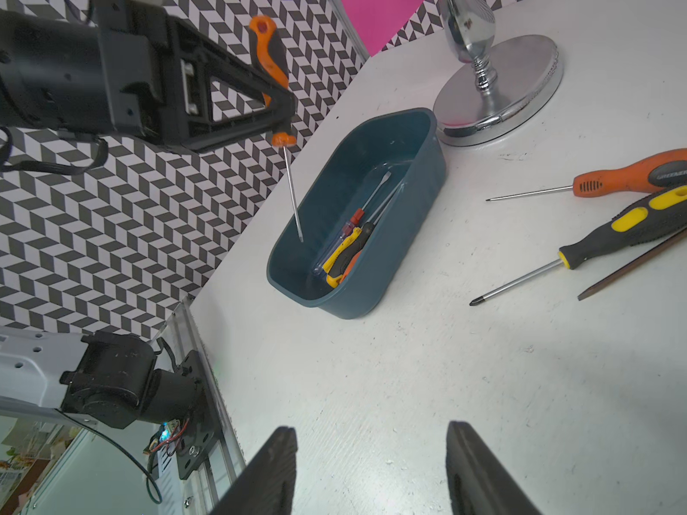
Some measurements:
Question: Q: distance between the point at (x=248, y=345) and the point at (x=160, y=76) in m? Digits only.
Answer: 0.305

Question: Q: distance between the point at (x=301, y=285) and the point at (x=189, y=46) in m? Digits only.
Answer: 0.240

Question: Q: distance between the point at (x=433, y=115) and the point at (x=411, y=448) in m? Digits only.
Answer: 0.288

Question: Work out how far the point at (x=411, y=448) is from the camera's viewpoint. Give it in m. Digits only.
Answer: 0.210

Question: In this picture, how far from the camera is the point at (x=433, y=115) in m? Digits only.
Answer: 0.299

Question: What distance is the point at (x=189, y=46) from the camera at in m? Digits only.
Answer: 0.187

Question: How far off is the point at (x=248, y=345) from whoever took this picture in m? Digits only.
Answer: 0.394

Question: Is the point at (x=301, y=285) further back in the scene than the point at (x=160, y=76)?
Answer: Yes

